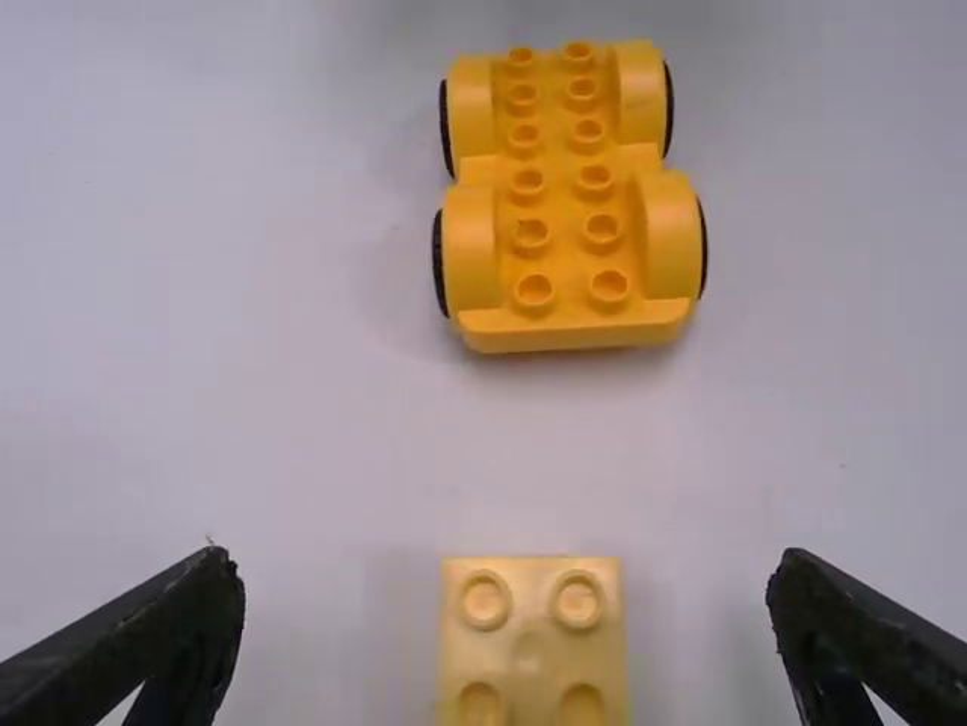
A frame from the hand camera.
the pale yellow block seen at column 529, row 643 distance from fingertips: 0.5 inches
